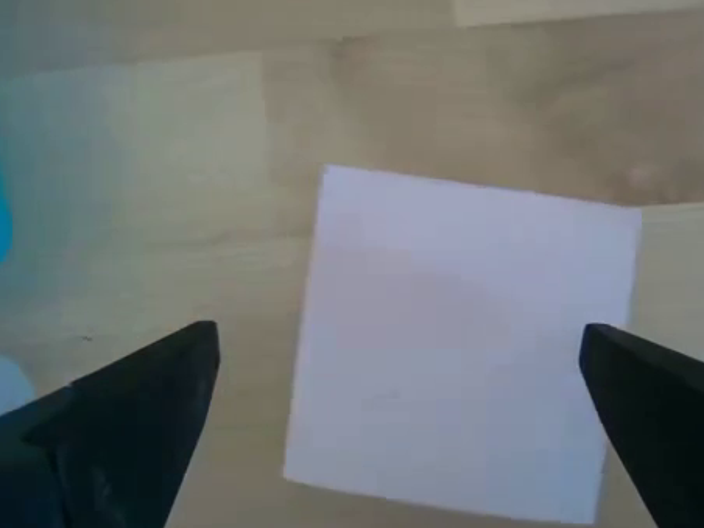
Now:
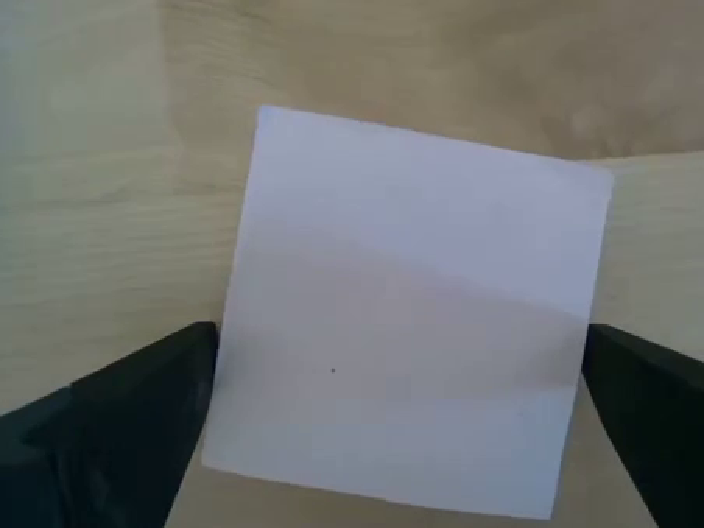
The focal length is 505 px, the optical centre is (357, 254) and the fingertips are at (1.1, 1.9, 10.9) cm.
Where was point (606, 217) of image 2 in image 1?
[636, 251]
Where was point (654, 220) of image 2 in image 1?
out of view
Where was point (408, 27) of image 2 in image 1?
[483, 89]
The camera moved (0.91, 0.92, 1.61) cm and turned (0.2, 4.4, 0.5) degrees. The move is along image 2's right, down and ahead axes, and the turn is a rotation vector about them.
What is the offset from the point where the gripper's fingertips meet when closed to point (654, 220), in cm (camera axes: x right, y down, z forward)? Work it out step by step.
Match in image 1: out of view, so can't triangulate
Estimated depth ≈ 11.2 cm
Right of the camera = (x - centre x) × depth / focal length = (654 - 357) × 11.2 / 505 = 6.6 cm
Down from the camera = (y - centre y) × depth / focal length = (220 - 254) × 11.2 / 505 = -0.8 cm
From the fingertips = (right, down, depth) - fingertips = (6.6, -0.8, 11.2) - (1.1, 1.9, 10.9) = (5.5, -2.7, 0.3) cm
Between the fingers? no
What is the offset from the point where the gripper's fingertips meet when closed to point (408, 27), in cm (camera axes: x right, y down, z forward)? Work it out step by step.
Match in image 1: (483, 89)
Lens distortion: small
Without the rotation = (483, 89) rotated by (-0.2, -4.4, -0.5) degrees = (441, 93)
Shift in y = 93 - 27 = 66 px
Pixels from centre = 93 - 254 = -161 px
Depth = (focal length × move down - pixels from centre × move ahead) / shift = (505 × 0.92 - (-161) × 1.61) / 66 = (464.6 - (-259.21)) / 66 = 723.81 / 66 = 11.0 cm
Right of the camera = (x - centre x) × depth / focal length = (408 - 357) × 11.0 / 505 = 1.1 cm
Down from the camera = (y - centre y) × depth / focal length = (27 - 254) × 11.0 / 505 = -4.9 cm
From the fingertips = (right, down, depth) - fingertips = (1.1, -4.9, 11.0) - (1.1, 1.9, 10.9) = (0.0, -6.8, 0.1) cm
Between the fingers? no
